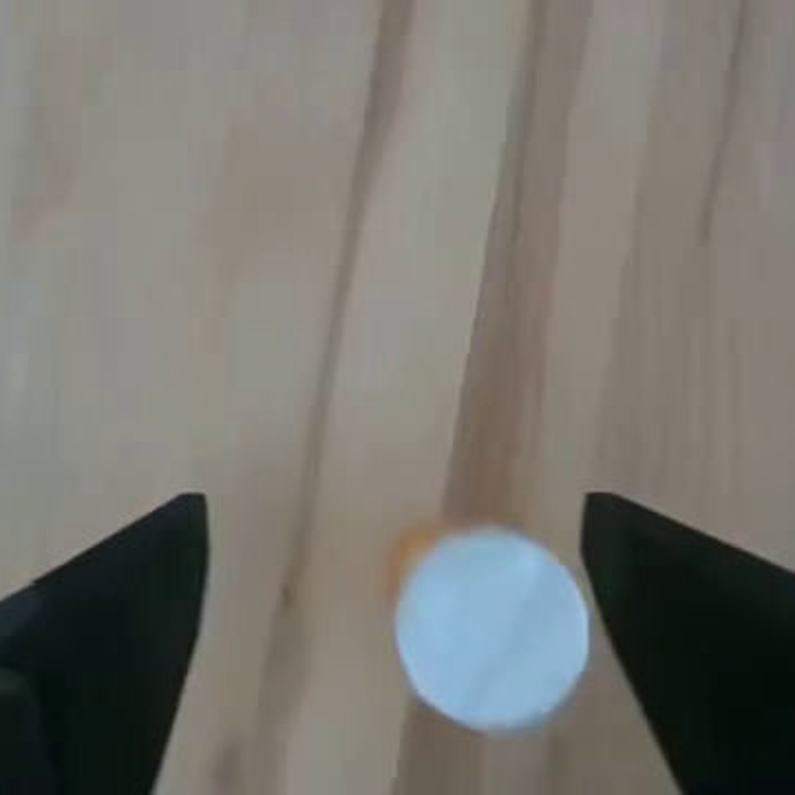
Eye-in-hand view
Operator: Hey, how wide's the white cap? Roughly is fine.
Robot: 47 millimetres wide.
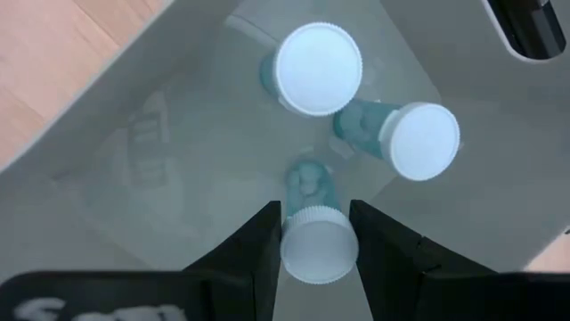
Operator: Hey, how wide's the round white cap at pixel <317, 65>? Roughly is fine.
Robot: 26 millimetres wide.
